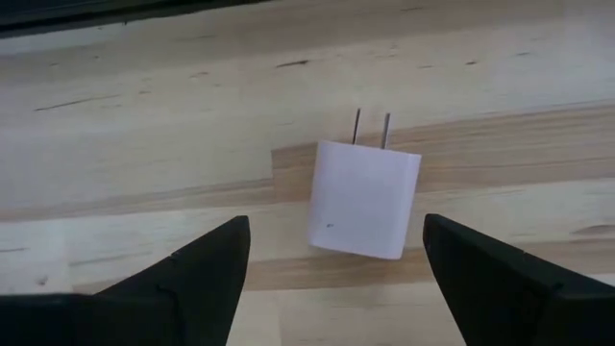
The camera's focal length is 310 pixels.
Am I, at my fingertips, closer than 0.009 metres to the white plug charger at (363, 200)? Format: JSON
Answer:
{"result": false}
